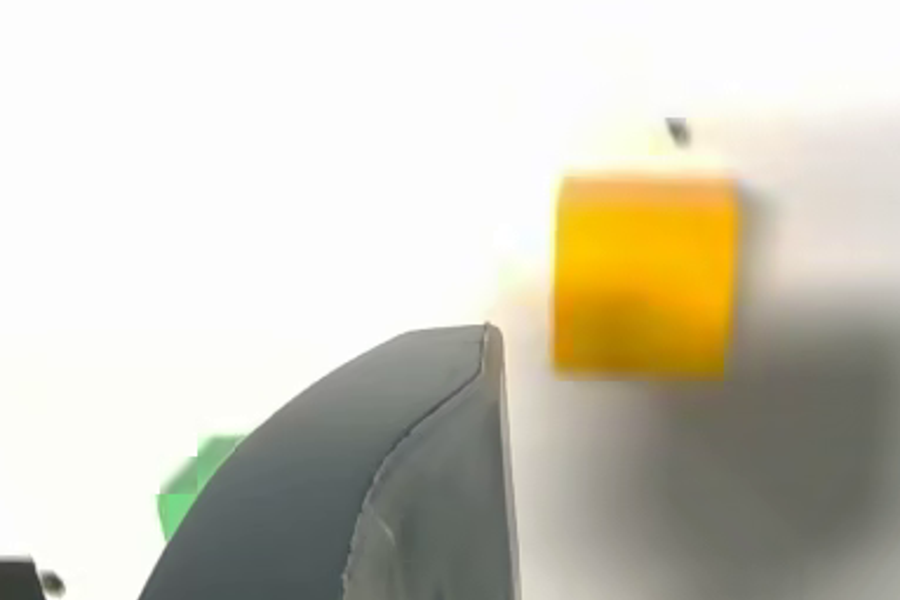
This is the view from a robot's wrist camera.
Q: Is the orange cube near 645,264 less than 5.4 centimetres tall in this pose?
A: yes
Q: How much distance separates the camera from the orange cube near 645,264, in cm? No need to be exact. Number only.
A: 20
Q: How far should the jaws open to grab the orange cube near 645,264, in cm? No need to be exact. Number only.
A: 4
